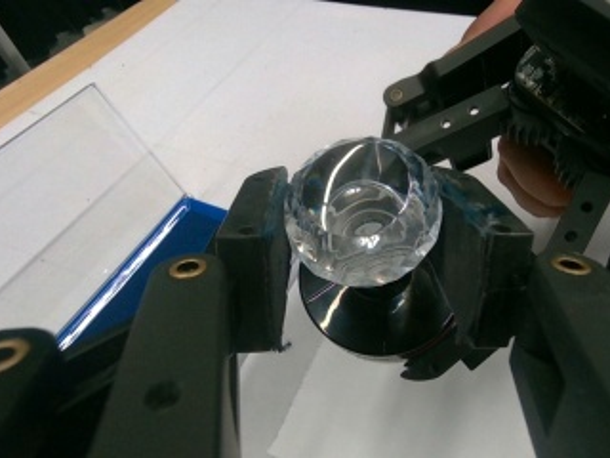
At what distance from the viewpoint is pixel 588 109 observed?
12.1 centimetres

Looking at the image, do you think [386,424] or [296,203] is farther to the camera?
[386,424]

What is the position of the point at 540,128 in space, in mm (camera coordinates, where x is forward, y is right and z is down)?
(136, 81, -35)

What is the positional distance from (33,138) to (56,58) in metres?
0.346

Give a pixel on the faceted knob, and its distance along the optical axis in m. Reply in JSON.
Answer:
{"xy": [365, 224], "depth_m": 0.093}

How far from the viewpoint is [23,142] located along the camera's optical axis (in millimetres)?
211

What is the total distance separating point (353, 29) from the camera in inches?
17.02

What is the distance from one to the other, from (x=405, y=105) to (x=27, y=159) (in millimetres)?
186

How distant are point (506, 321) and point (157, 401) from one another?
66 mm

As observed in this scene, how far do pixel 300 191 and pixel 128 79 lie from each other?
385 mm

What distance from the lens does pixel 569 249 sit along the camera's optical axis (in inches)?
4.73

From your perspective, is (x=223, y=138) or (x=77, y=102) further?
(x=223, y=138)

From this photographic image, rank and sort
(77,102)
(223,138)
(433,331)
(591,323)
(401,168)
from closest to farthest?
(591,323)
(401,168)
(433,331)
(77,102)
(223,138)

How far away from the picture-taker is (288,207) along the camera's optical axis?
0.096 m

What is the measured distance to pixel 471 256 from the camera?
3.23 inches

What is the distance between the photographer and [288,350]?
8.63 inches

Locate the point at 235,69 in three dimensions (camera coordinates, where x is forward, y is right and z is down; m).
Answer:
(0.404, -0.066, -0.153)

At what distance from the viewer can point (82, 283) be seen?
0.264 meters
